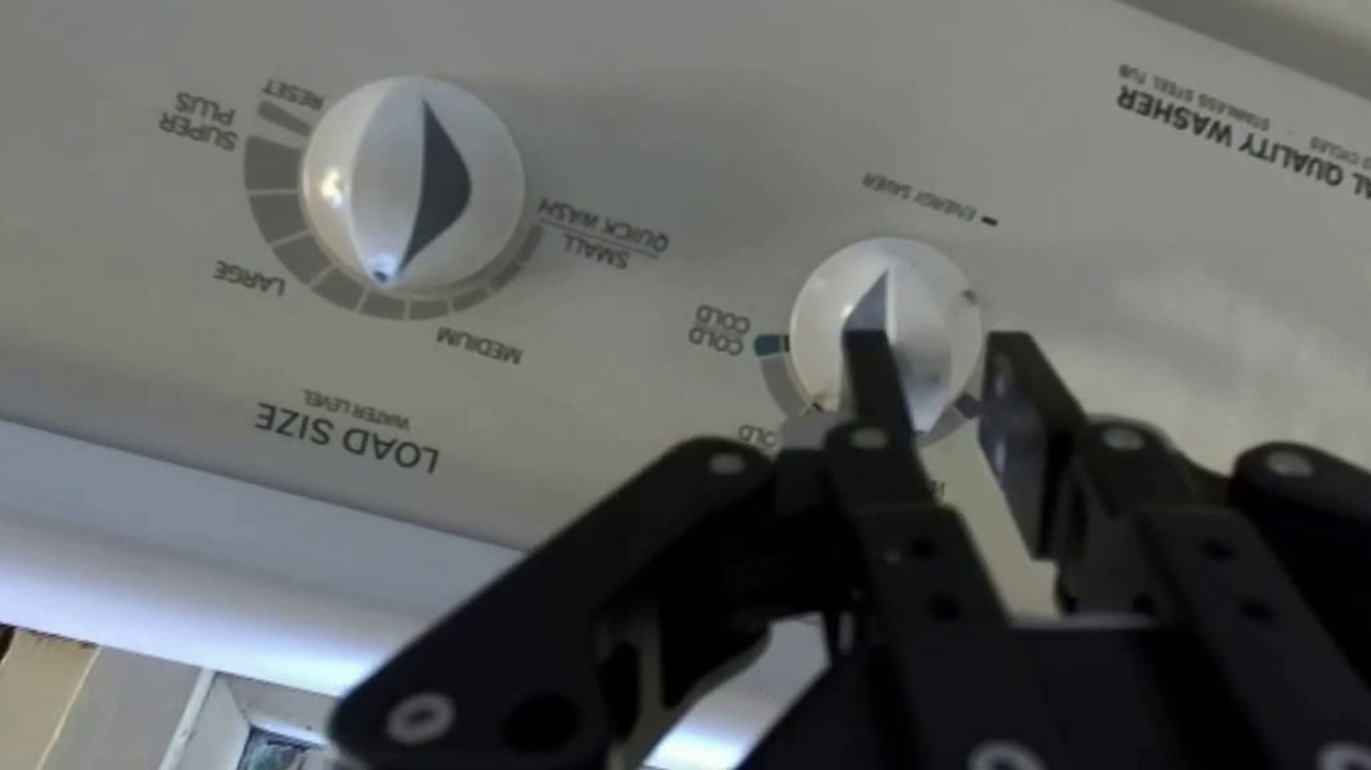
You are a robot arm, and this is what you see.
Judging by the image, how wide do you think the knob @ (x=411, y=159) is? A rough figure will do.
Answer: 4cm
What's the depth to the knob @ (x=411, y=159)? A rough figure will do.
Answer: 16cm
